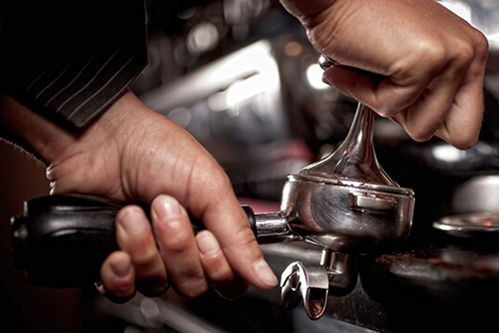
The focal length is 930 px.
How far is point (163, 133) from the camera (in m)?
0.583
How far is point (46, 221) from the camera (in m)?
0.479
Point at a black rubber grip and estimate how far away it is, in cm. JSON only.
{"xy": [69, 237], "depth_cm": 48.1}
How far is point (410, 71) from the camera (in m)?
0.500
